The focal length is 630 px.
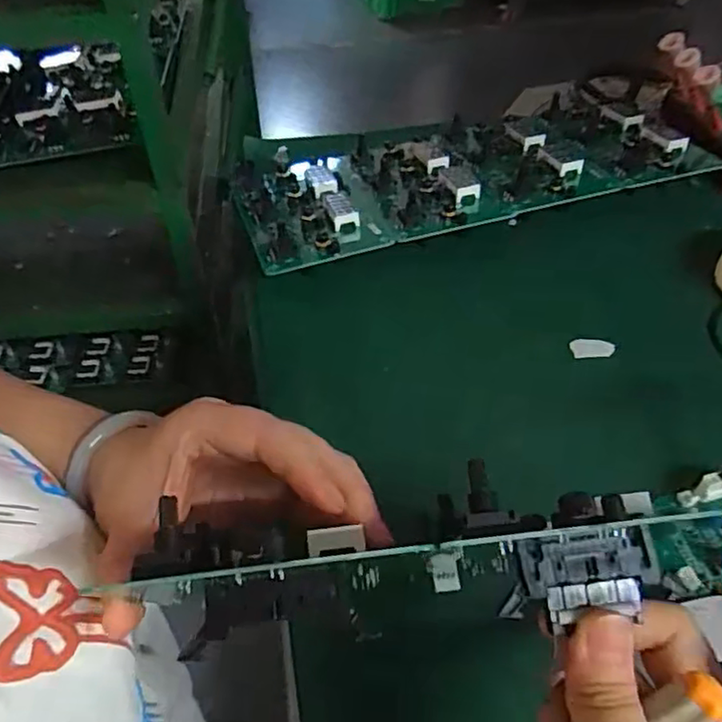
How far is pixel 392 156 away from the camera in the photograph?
580mm

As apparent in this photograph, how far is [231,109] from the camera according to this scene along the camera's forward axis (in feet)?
3.313

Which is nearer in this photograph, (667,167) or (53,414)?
(53,414)

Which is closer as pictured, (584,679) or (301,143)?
(584,679)

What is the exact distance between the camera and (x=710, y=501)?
0.362 m

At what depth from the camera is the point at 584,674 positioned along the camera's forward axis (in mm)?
196

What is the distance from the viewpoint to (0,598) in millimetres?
212

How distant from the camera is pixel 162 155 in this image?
0.527 meters

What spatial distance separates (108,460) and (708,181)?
0.536 meters

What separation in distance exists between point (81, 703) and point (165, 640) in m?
0.221

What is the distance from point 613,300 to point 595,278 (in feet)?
0.084

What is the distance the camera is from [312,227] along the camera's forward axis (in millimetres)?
490

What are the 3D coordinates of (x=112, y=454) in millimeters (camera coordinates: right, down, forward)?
(-112, 42, 281)

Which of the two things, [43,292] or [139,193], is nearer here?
[139,193]

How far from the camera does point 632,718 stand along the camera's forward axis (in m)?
0.186

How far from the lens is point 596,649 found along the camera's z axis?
196 mm

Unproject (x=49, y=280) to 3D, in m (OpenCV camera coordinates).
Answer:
(-0.338, -0.087, 0.679)

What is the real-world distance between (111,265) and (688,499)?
58.2 cm

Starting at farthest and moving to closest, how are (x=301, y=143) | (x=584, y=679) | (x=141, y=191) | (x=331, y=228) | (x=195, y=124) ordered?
(x=195, y=124) > (x=301, y=143) > (x=141, y=191) > (x=331, y=228) > (x=584, y=679)

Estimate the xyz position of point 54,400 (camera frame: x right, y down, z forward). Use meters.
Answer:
(-0.164, 0.021, 0.334)

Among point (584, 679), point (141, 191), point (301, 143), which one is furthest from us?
point (301, 143)

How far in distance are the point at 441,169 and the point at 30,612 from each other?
0.451 metres

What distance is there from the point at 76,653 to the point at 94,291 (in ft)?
1.684
